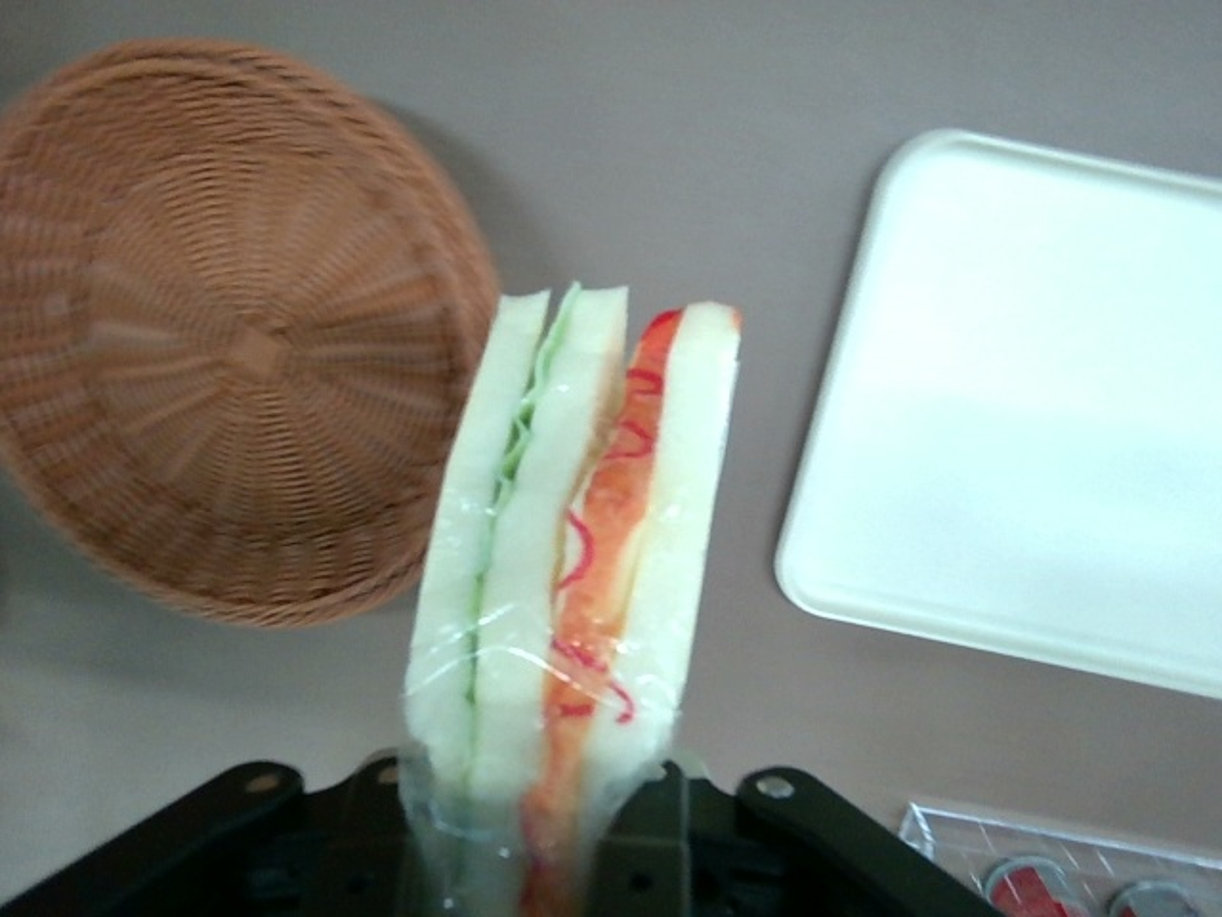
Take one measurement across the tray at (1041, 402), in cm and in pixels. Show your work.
True size ~ 27.4 cm
Edge pixels: (992, 652), (1095, 159)
Apparent size = sqrt((1095 - 992)**2 + (652 - 159)**2) = 504 px
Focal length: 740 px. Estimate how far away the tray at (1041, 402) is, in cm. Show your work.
Depth = focal length * true size / apparent size = 740 * 27.4 / 504 = 40.2 cm
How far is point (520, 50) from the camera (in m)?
0.368
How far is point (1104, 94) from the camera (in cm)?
35.5
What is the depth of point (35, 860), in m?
0.547
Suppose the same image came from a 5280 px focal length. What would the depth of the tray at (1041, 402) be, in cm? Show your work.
Depth = focal length * true size / apparent size = 5280 * 27.4 / 504 = 287.0 cm
